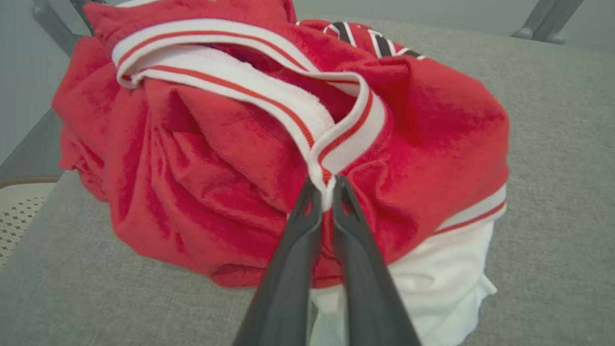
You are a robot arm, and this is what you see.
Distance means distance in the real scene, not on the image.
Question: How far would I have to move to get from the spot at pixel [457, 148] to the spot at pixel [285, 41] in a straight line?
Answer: Approximately 90 mm

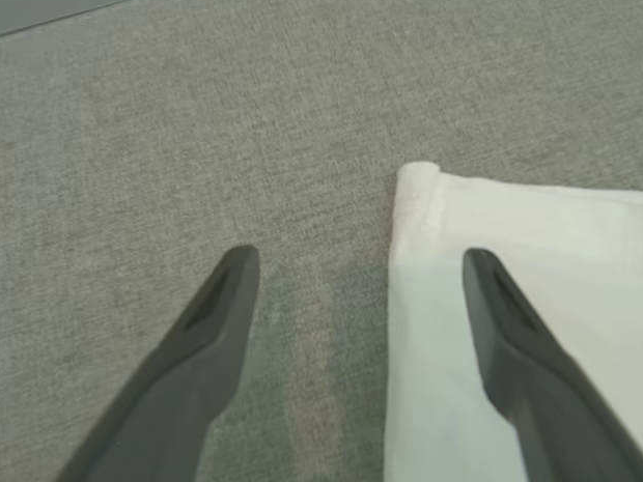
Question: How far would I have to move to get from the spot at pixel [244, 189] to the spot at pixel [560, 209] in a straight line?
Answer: Approximately 91 mm

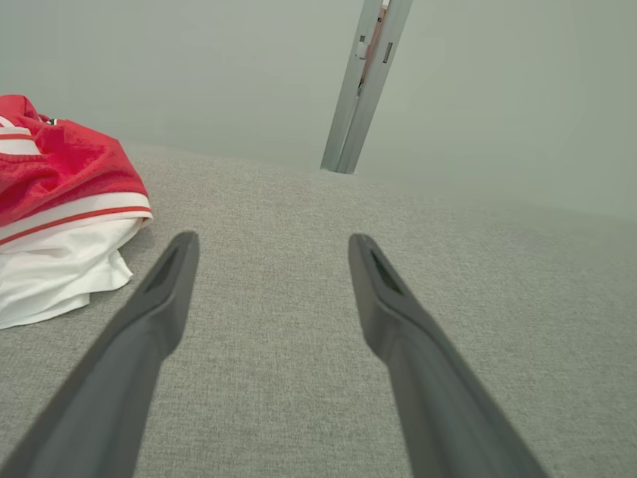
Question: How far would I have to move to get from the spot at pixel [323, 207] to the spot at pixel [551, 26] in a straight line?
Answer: Approximately 612 mm

